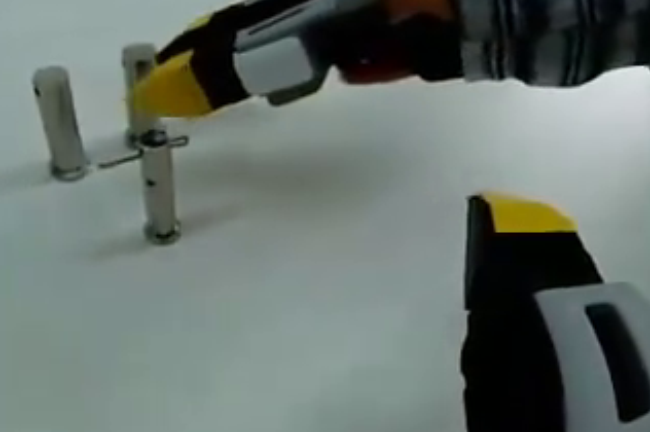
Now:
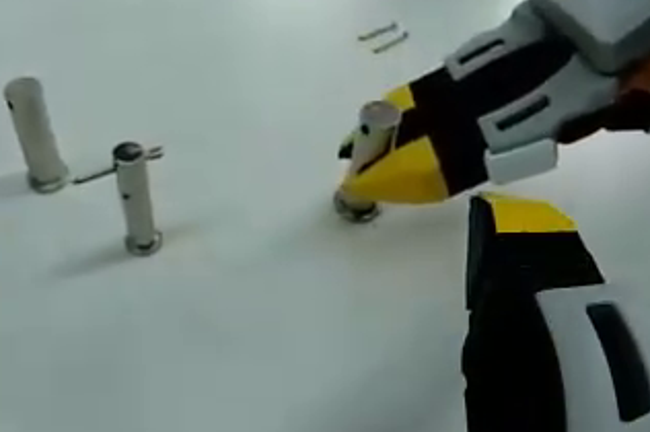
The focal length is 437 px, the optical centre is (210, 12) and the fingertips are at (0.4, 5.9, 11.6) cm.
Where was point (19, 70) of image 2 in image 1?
[45, 60]
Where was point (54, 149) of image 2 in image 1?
[77, 139]
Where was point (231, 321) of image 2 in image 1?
[247, 308]
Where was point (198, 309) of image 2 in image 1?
[215, 296]
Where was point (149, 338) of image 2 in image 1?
[165, 323]
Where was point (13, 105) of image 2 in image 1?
[40, 92]
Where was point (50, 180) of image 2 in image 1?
[72, 168]
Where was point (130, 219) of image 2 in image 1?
[151, 207]
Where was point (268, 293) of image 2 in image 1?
[285, 280]
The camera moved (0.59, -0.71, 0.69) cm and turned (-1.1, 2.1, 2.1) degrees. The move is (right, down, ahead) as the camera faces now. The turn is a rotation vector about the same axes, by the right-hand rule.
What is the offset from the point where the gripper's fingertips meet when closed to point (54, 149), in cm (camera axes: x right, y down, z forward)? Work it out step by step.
Match in image 1: (77, 139)
Lens distortion: too large to triangulate
Estimated depth ≈ 21.7 cm
Right of the camera ≈ -8.4 cm
Down from the camera ≈ 7.4 cm
From the fingertips = (right, down, depth) − fingertips = (-8.4, 7.4, 21.7) − (0.4, 5.9, 11.6) = (-8.8, 1.5, 10.1) cm
Between the fingers? no
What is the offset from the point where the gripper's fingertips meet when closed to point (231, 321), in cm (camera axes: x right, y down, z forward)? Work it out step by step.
Match in image 1: (247, 308)
Lens distortion: too large to triangulate
Estimated depth ≈ 15.1 cm
Right of the camera ≈ 0.9 cm
Down from the camera ≈ 13.1 cm
From the fingertips = (right, down, depth) − fingertips = (0.9, 13.1, 15.1) − (0.4, 5.9, 11.6) = (0.5, 7.2, 3.5) cm
Between the fingers? no
